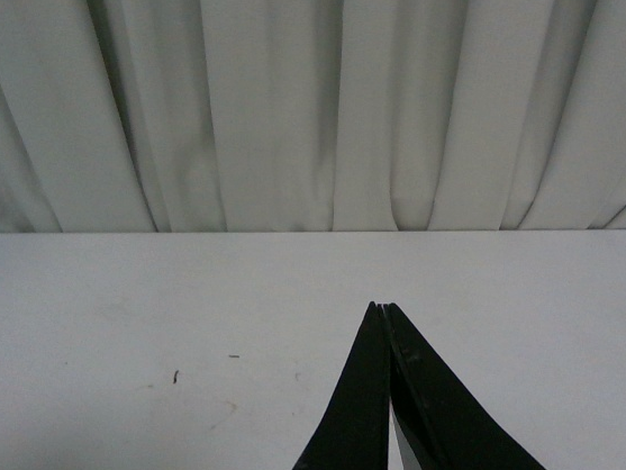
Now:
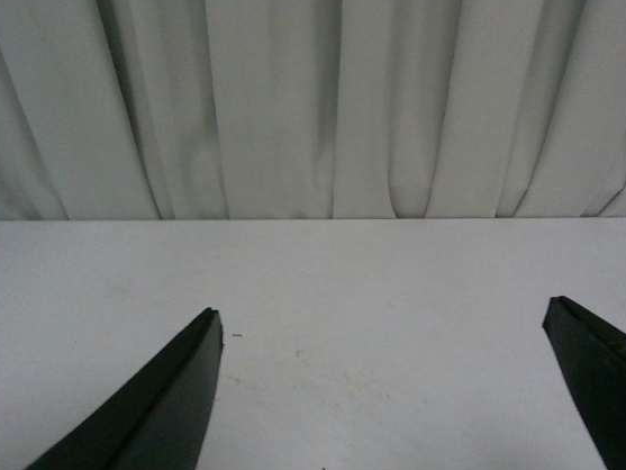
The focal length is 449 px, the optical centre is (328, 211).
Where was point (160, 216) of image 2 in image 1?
[156, 228]
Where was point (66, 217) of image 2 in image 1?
[60, 229]
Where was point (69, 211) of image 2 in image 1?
[62, 224]
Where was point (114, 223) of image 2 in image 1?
[108, 235]
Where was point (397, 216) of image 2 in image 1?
[399, 228]
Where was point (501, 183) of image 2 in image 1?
[506, 195]
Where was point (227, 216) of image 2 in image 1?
[225, 228]
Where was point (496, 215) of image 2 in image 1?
[500, 227]
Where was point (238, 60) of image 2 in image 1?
[236, 70]
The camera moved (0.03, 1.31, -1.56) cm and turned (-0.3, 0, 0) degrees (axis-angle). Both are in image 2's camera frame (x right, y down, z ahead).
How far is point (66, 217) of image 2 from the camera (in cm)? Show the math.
Match in image 1: (60, 229)
Lens distortion: small
With the camera's turn undone = (60, 229) rotated by (0.3, 0, 0) degrees = (60, 227)
Disparity in y = 227 - 217 = 10 px
Pixels from centre = 227 - 211 = 16 px
Depth = (focal length × move down - pixels from centre × move ahead) / disparity = (449 × 1.31 - 16 × (-1.56)) / 10 = (588.19 - (-24.96)) / 10 = 613.15 / 10 = 61.3 cm
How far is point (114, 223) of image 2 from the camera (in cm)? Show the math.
Match in image 1: (108, 235)
Lens distortion: small
With the camera's turn undone = (108, 235) rotated by (0.3, 0, 0) degrees = (108, 233)
Disparity in y = 233 - 223 = 10 px
Pixels from centre = 233 - 211 = 22 px
Depth = (focal length × move down - pixels from centre × move ahead) / disparity = (449 × 1.31 - 22 × (-1.56)) / 10 = (588.19 - (-34.32)) / 10 = 622.51 / 10 = 62.3 cm
